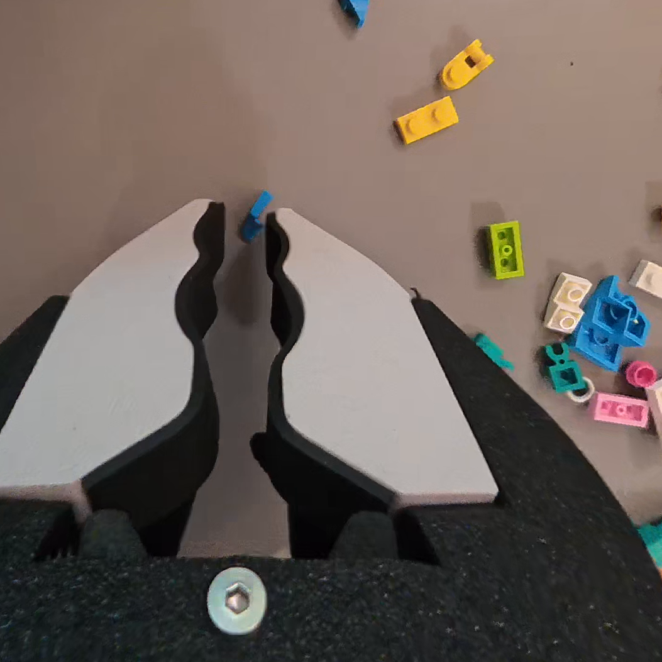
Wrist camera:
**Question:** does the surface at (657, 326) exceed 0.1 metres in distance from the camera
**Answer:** Yes.

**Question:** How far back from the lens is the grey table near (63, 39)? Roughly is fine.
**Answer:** Depth: 12 centimetres.

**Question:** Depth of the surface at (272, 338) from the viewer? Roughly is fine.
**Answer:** 16 centimetres.

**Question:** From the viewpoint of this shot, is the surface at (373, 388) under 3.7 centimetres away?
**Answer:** No.

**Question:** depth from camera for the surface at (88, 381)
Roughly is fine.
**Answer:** About 7 centimetres from the camera.

